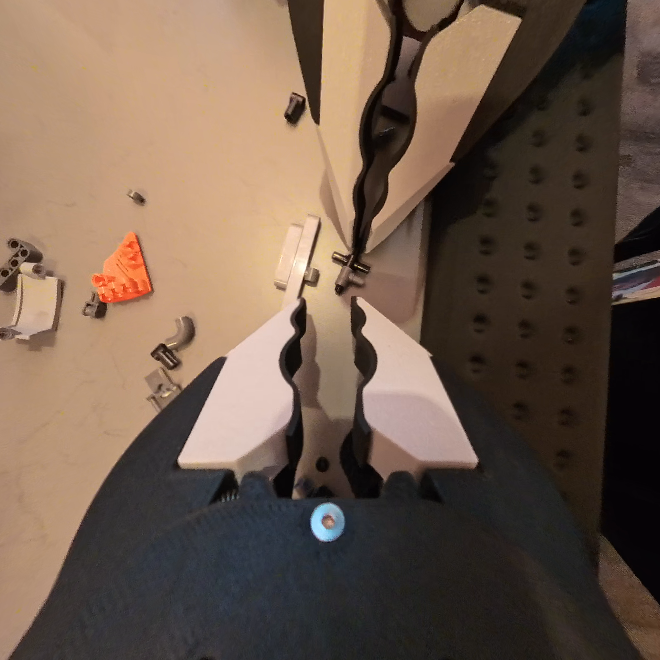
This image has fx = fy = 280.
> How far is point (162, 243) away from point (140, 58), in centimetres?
Roughly 12.4 cm in a straight line.
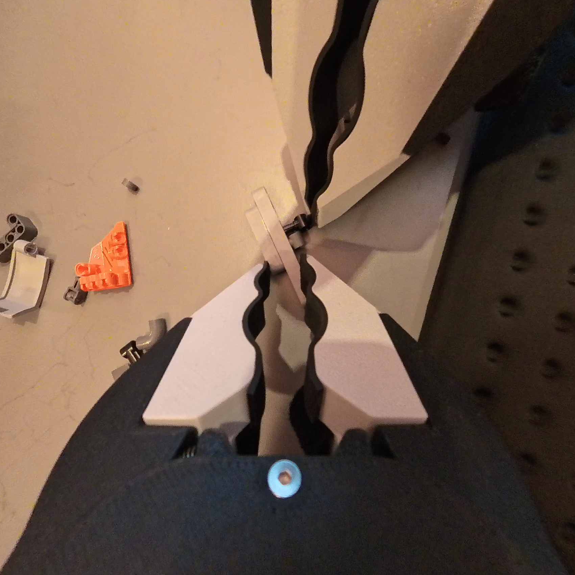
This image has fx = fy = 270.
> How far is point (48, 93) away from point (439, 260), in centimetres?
Roughly 26.1 cm in a straight line.
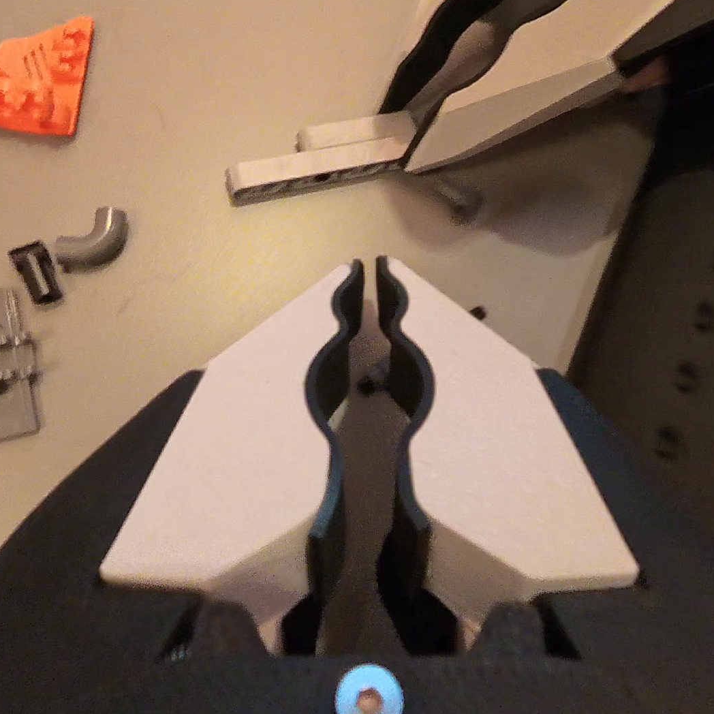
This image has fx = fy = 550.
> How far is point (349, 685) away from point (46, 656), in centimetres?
Roughly 3.2 cm in a straight line.
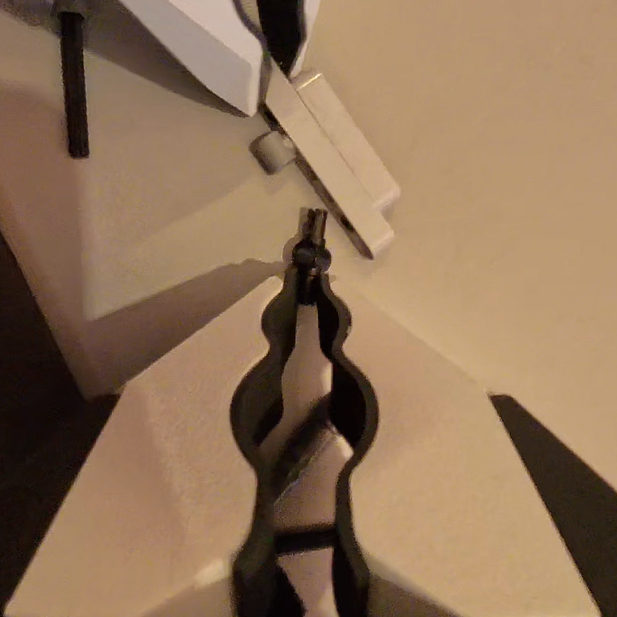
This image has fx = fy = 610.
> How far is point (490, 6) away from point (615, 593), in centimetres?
Roughly 15.5 cm in a straight line.
